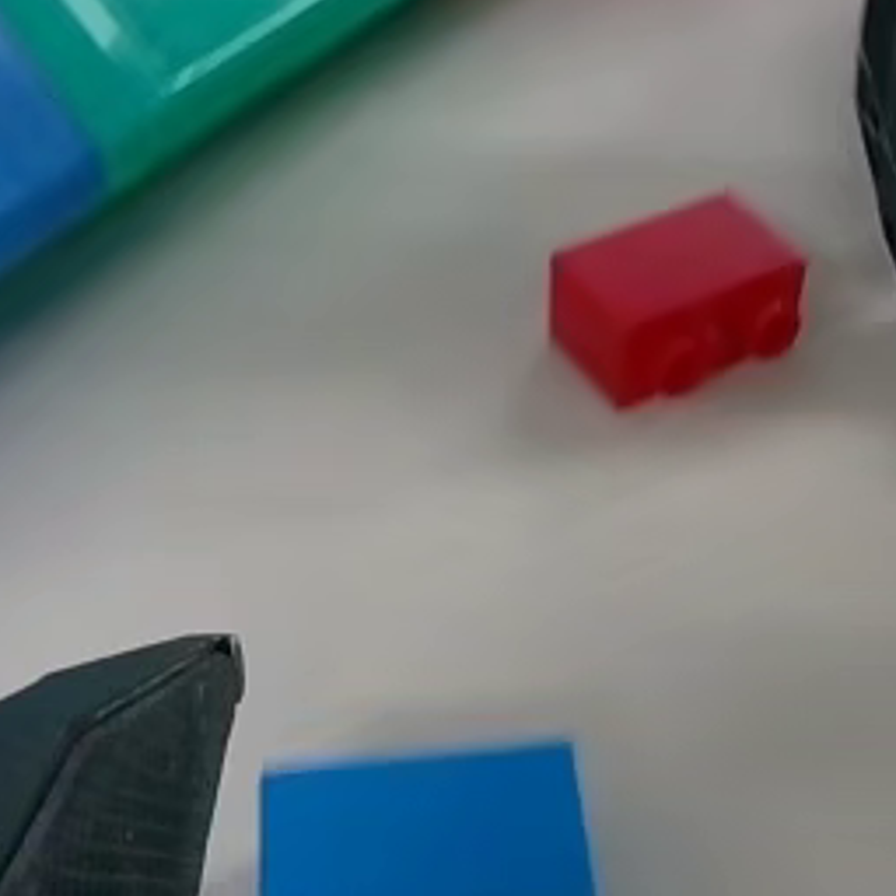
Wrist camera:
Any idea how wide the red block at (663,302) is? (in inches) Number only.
1.0
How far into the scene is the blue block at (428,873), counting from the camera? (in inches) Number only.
5.2
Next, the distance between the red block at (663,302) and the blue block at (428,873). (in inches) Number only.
3.7
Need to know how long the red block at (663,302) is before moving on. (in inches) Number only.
1.4
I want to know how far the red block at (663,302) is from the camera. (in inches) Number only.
7.6
